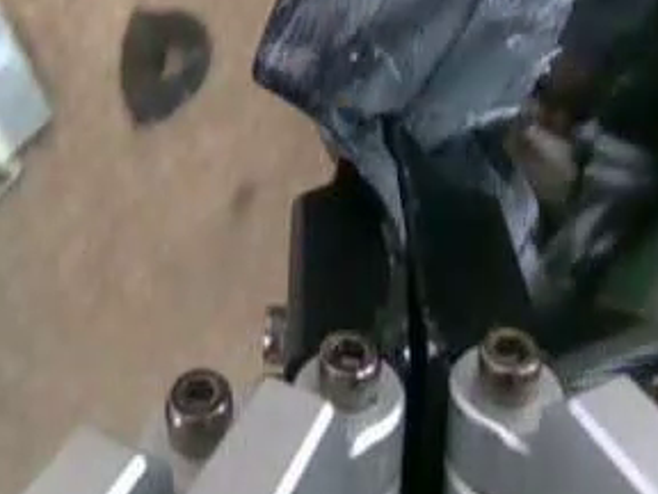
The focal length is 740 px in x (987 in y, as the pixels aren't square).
Query: What's the minimum gripper opening that fits around the small black scrap @ 165,46? Tell me briefly.
Result: roughly 0.058 meters
Query: please estimate depth for the small black scrap @ 165,46
Tell me briefly.
Result: It's roughly 0.493 meters from the lens.
